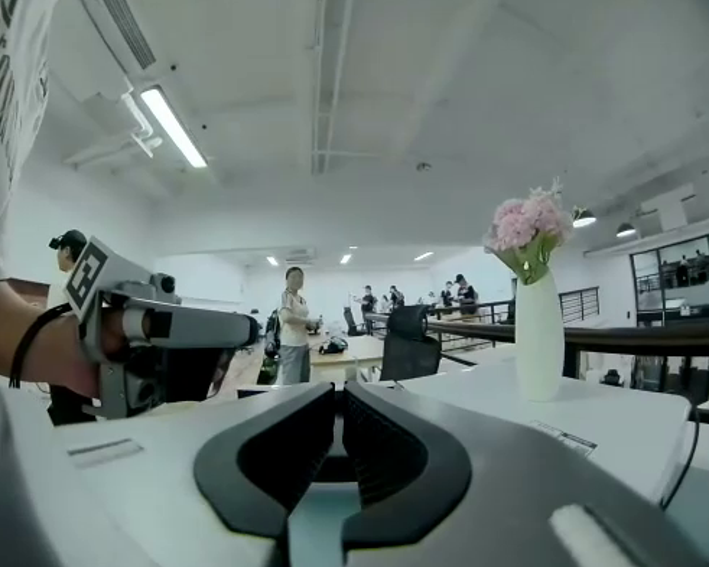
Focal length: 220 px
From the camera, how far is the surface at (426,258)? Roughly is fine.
5.08 meters.
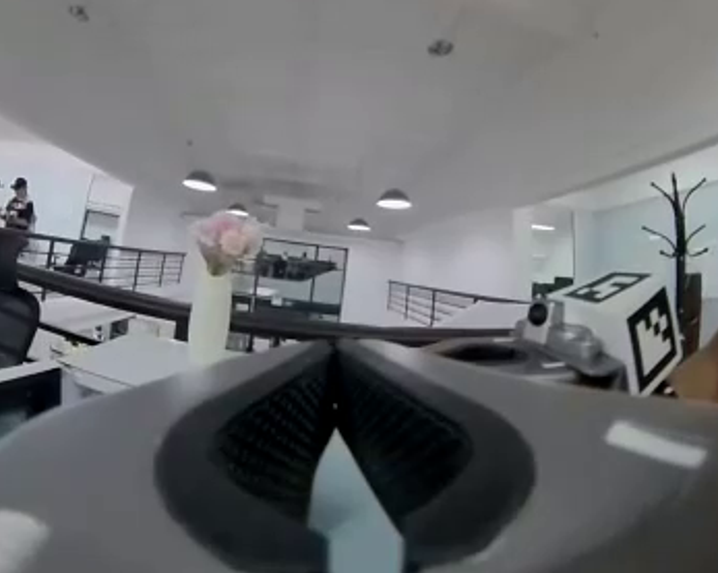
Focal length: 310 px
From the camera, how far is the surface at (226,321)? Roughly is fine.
0.58 meters.
